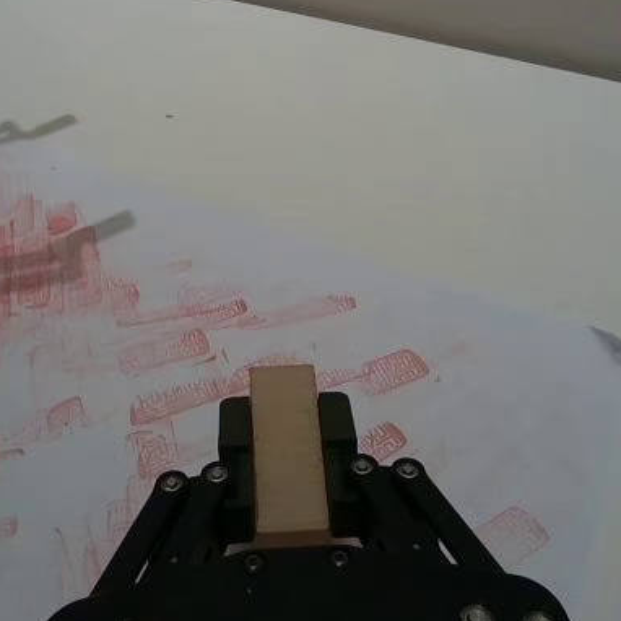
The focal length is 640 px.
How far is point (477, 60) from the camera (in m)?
0.322
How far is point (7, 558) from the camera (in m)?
0.179
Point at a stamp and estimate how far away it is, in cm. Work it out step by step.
Position in the image: (286, 452)
Edge pixels: (253, 456), (323, 453)
Size in the image = √((323 - 253)² + (456 - 453)²) = 70 px
True size ≈ 1.6 cm
Depth = focal length · true size / size in the image = 640 · 1.6 / 70 = 14.6 cm
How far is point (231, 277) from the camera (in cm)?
24.4
